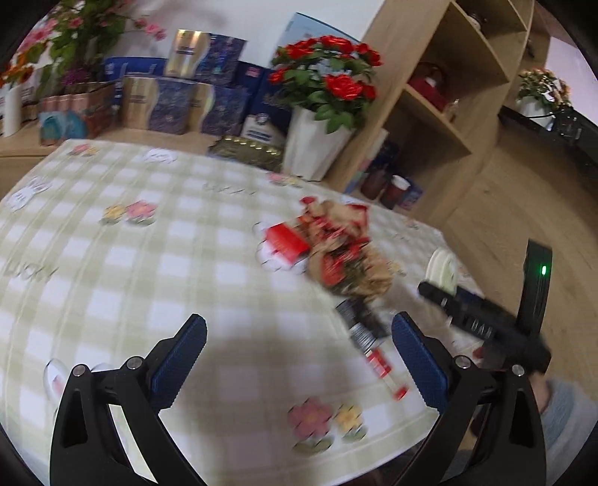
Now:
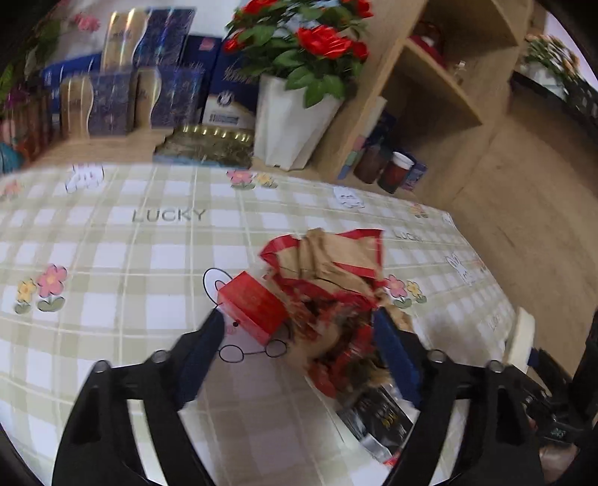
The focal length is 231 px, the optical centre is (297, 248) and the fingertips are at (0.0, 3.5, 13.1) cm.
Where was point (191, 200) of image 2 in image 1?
[245, 184]
